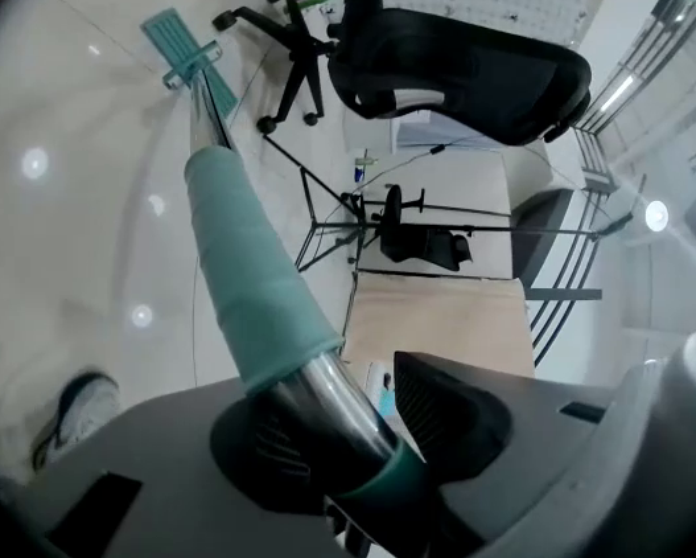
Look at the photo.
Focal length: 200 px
the point at [307, 176] z distance from camera - 37.1 in.
direct distance the point at [307, 176]–the point at [394, 299] - 52.9 in.
measured depth of the point at [495, 95] - 14.0 in.
the point at [226, 263] depth estimate - 3.0 in.
the point at [394, 299] depth estimate - 73.4 in.
distance between the point at [365, 385] and the point at [341, 283] - 36.8 in.
the point at [190, 331] distance from lens - 17.5 in.
dist the point at [226, 263] to the point at [495, 95] - 30.6 in.
